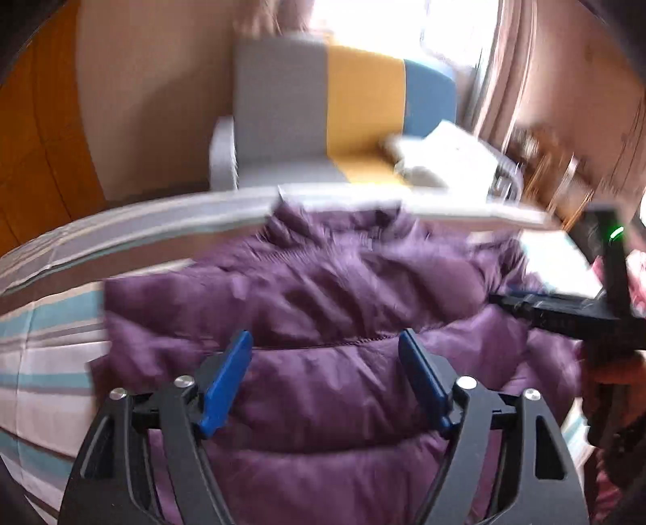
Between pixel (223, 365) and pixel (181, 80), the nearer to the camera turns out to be pixel (223, 365).
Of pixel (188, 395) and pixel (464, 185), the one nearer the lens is pixel (188, 395).
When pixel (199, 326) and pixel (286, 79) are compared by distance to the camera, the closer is pixel (199, 326).
